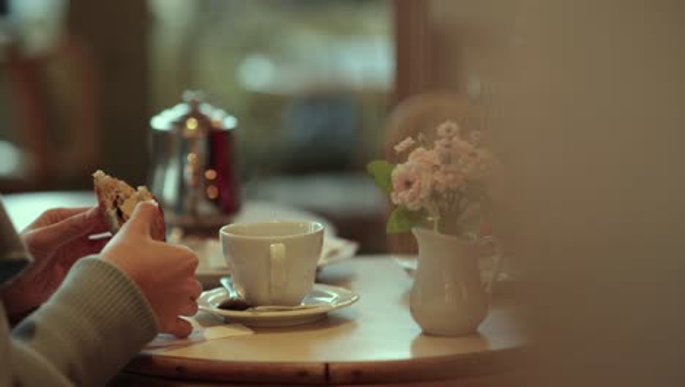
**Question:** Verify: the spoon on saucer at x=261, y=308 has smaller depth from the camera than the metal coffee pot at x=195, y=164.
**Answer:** Yes.

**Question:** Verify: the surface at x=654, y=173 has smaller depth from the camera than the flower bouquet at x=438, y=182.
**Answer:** Yes.

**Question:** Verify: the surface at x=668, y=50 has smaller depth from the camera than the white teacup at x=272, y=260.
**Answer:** Yes.

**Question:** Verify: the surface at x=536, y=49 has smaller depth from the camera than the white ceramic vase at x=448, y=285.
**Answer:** Yes.

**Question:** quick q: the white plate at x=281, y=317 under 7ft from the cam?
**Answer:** Yes.

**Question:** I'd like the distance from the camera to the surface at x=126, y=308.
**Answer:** The distance between the lens and the surface at x=126, y=308 is 4.8ft.

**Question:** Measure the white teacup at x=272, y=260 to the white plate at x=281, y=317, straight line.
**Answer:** Straight-line distance, the white teacup at x=272, y=260 to the white plate at x=281, y=317: 0.2ft.

